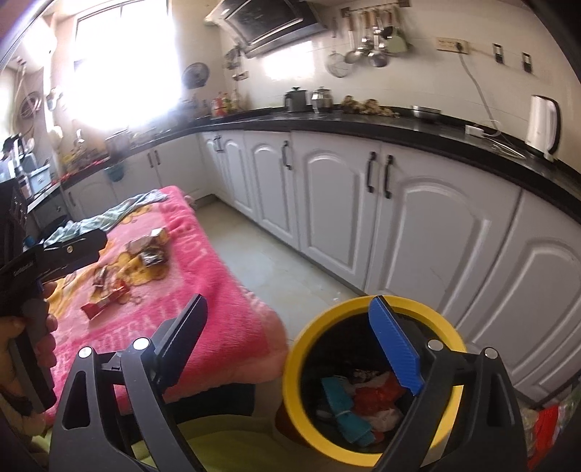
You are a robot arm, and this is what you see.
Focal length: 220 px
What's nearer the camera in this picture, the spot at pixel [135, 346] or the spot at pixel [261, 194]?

the spot at pixel [135, 346]

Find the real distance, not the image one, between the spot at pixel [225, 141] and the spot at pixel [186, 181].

roughly 66 centimeters

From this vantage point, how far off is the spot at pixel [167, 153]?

roughly 154 centimeters

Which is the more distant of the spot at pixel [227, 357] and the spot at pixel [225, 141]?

the spot at pixel [225, 141]

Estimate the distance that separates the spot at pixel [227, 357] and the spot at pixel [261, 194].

roughly 105 centimeters

